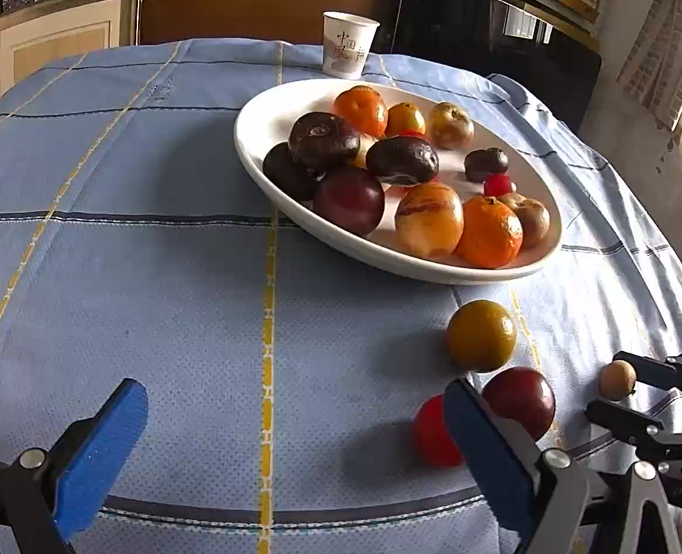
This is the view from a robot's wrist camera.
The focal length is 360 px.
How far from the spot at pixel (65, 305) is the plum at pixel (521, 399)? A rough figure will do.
approx. 0.23m

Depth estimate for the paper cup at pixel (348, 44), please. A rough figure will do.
approx. 0.39m

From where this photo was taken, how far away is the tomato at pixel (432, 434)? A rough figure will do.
approx. 0.13m

